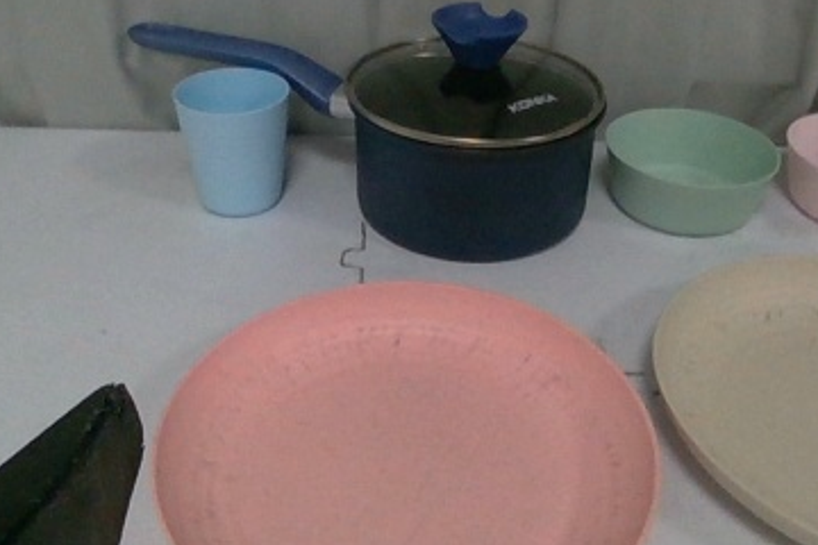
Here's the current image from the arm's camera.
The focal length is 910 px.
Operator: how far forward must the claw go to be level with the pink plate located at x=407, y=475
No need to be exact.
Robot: The pink plate located at x=407, y=475 is 23 centimetres ahead.
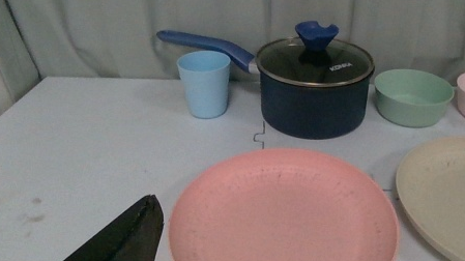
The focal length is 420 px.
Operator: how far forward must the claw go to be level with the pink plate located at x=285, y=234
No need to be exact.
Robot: The pink plate located at x=285, y=234 is 23 centimetres ahead.
